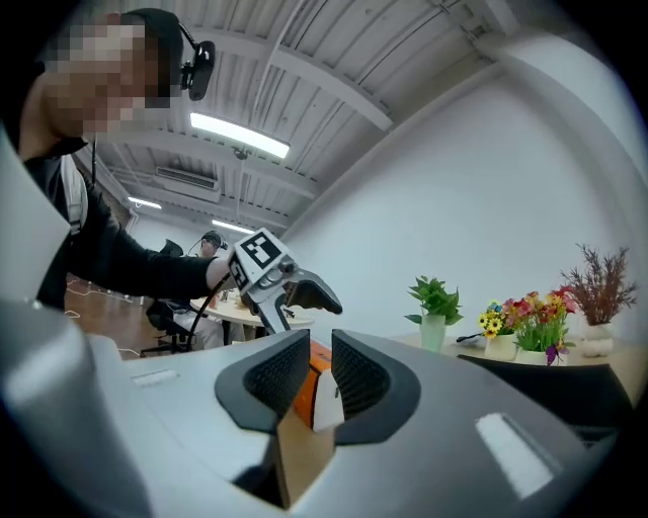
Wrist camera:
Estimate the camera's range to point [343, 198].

2.064 m

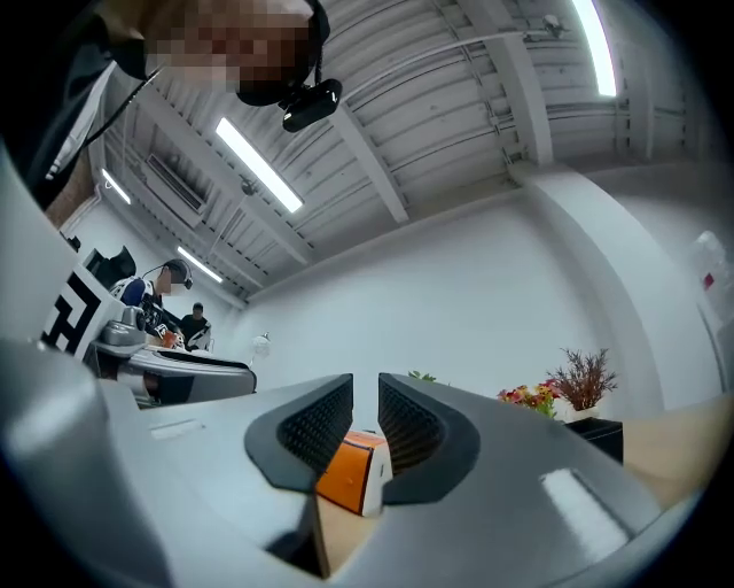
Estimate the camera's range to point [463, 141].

1.294 m

